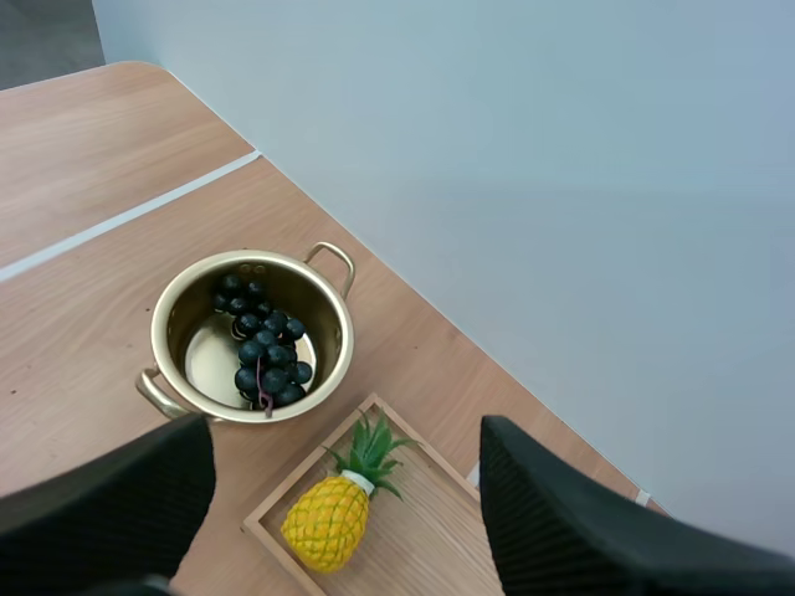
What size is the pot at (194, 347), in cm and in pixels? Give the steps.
Physical size ≈ 16.4 cm
Opposite edges: (150, 330), (353, 334)
Size in the image = sqrt((353 - 150)^2 + (334 - 330)^2) = 203 px
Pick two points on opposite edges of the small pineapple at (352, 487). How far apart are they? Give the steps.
Physical size ≈ 11.2 cm
Opposite edges: (298, 555), (392, 439)
Size in the image = sqrt((392 - 298)^2 + (555 - 439)^2) = 149 px
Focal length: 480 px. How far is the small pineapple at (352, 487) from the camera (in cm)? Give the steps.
Distance = focal length * physical size / size in the image = 480 * 11.2 / 149 = 36.1 cm
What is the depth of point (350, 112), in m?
0.488
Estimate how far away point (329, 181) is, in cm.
56.9
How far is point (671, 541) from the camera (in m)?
0.060
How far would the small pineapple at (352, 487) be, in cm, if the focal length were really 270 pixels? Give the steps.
Distance = focal length * physical size / size in the image = 270 * 11.2 / 149 = 20.3 cm
